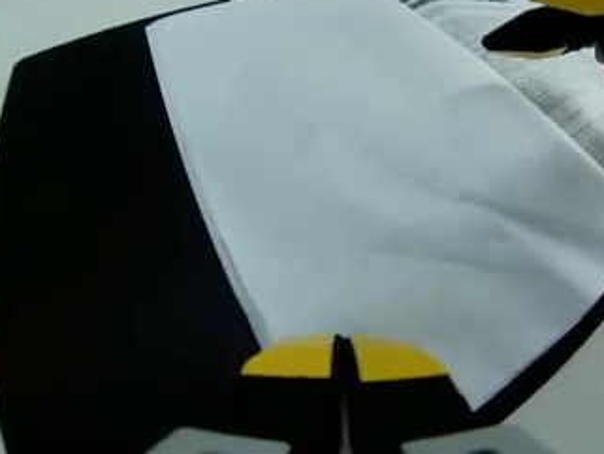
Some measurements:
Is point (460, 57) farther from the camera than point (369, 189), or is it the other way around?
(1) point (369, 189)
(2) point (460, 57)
(2)
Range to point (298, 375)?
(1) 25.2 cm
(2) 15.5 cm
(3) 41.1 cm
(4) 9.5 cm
(4)
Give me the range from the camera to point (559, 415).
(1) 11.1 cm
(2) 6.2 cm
(1)
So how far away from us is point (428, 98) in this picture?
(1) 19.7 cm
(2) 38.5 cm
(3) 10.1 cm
(1)
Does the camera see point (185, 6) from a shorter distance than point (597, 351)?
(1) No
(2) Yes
(1)
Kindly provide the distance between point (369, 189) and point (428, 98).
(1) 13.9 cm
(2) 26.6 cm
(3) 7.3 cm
(3)
